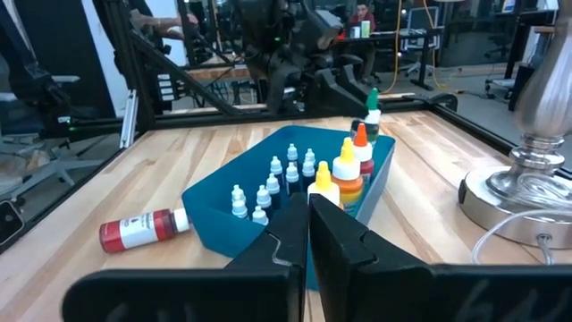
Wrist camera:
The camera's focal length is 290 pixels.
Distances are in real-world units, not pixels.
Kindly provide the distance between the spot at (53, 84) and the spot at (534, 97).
36.3 inches
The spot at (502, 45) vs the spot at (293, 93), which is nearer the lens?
the spot at (293, 93)
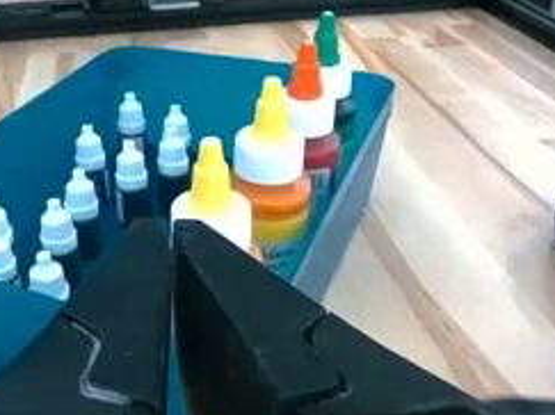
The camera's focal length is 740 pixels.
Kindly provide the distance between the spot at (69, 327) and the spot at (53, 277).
9.8 inches
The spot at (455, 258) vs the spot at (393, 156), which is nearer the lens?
the spot at (455, 258)
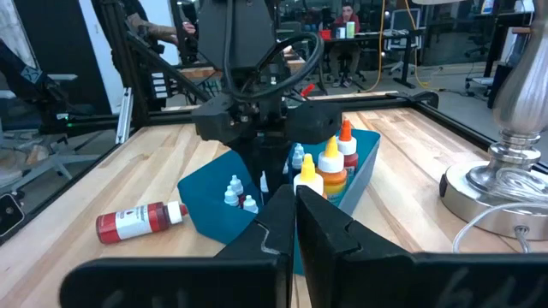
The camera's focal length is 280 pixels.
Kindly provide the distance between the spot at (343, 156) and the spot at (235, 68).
6.2 inches
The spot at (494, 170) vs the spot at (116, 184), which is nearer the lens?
the spot at (494, 170)
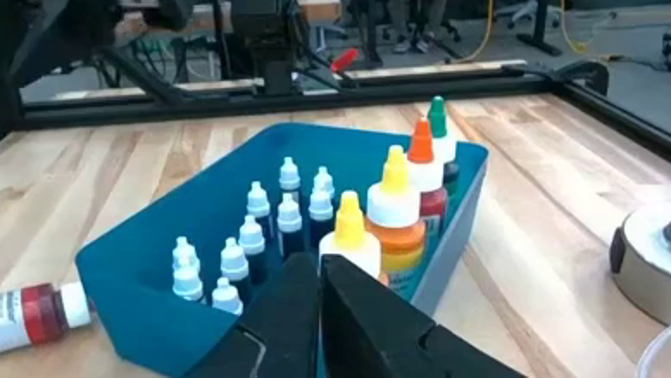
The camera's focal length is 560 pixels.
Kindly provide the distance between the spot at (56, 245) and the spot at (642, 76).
147.8 inches
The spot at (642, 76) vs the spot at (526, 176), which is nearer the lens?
the spot at (526, 176)
